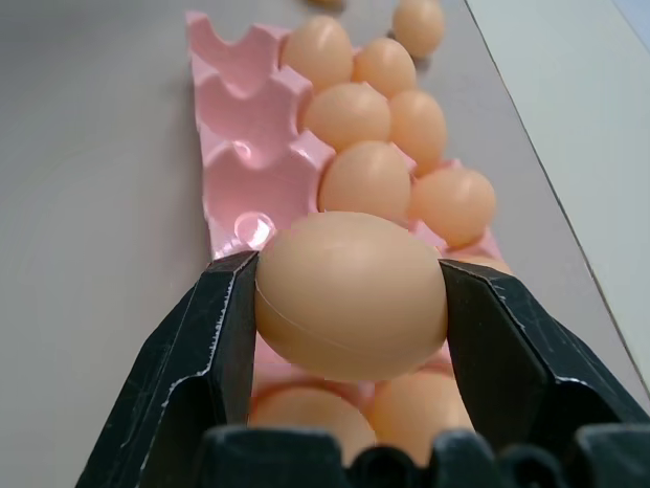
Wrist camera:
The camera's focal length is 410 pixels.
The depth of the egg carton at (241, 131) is 20.5 cm.
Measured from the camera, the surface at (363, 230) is 9.6 cm away.
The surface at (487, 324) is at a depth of 7.6 cm.
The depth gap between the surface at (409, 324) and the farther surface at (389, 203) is 8.7 cm.
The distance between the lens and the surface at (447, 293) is 9.5 cm.
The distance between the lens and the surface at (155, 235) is 17.3 cm.
